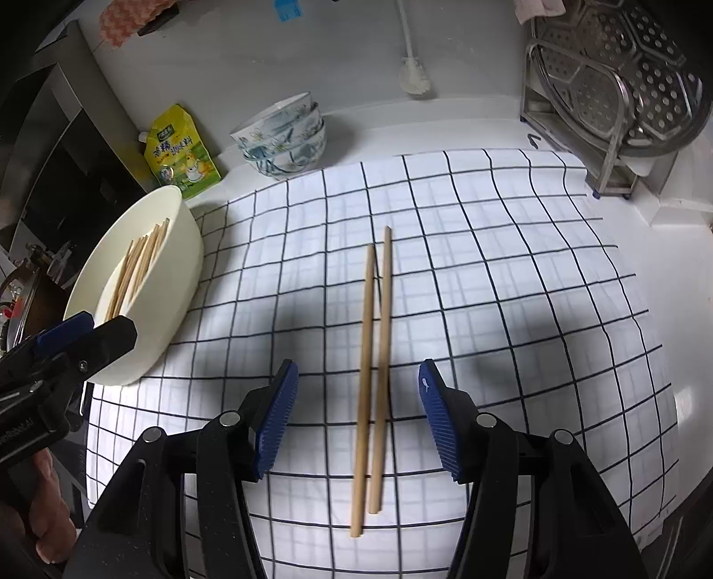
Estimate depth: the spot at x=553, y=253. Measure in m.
0.204 m.

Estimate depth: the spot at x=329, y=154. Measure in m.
0.358 m.

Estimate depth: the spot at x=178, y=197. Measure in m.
0.253 m.

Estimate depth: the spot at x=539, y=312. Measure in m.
0.185 m.

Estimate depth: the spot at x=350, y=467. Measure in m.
0.164 m.

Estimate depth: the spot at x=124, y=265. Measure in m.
0.313 m.

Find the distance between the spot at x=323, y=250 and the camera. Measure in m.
It's about 0.262 m away.

